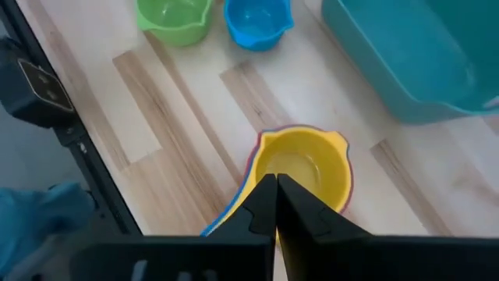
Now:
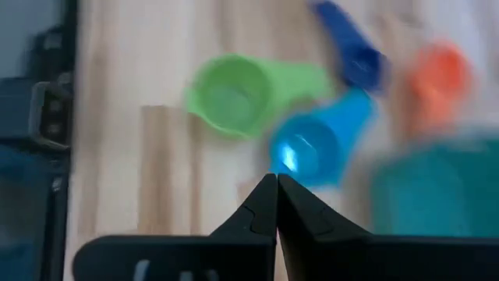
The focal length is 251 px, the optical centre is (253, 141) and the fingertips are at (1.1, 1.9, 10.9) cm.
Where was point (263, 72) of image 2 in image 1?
out of view
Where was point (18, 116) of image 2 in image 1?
[18, 88]
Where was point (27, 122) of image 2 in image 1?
[28, 88]
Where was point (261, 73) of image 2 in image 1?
out of view
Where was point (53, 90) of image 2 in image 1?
[33, 67]
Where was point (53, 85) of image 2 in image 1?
[29, 63]
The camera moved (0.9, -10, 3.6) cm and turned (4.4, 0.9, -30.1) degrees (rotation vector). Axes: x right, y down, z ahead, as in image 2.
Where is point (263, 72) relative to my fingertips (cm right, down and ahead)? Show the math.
Same point in image 1: out of view, so can't triangulate
Depth by eye ≈ 23.1 cm
Right of the camera = (x - centre x) · depth / focal length = (263 - 253) · 23.1 / 251 = 0.9 cm
Down from the camera = (y - centre y) · depth / focal length = (72 - 141) · 23.1 / 251 = -6.4 cm
From the fingertips = (right, down, depth) - fingertips = (0.9, -6.4, 23.1) - (1.1, 1.9, 10.9) = (-0.2, -8.3, 12.2) cm
Between the fingers? no
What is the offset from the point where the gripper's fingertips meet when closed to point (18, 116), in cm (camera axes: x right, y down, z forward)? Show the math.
Same point in image 1: (18, 88)
Lens distortion: small
With the camera's turn undone = (18, 88) rotated by (-4.4, -0.9, 30.1) degrees = (71, -3)
Parallax in y = -3 - 116 = -119 px
Pixels from centre = -3 - 141 = -144 px
Depth = (focal length · move down - pixels from centre · move ahead) / parallax = (251 · (-10) - (-144) · 3.6) / (-119) = (-2510 - (-518.4)) / (-119) = -1991.6 / (-119) = 16.7 cm
Right of the camera ≈ -15.8 cm
Down from the camera ≈ -1.7 cm
From the fingertips = (right, down, depth) - fingertips = (-15.8, -1.7, 16.7) - (1.1, 1.9, 10.9) = (-16.9, -3.6, 5.8) cm
Between the fingers? no
